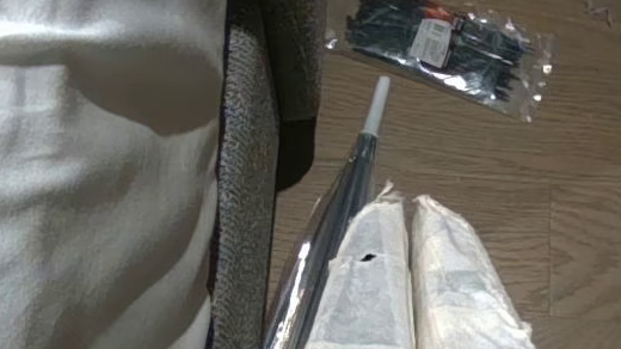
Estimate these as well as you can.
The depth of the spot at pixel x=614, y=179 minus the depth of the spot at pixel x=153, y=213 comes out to 48 centimeters.
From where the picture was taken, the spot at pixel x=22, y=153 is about 20 centimeters away.
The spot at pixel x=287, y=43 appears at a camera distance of 51 centimeters.
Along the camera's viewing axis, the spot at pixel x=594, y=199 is 74 centimeters out.
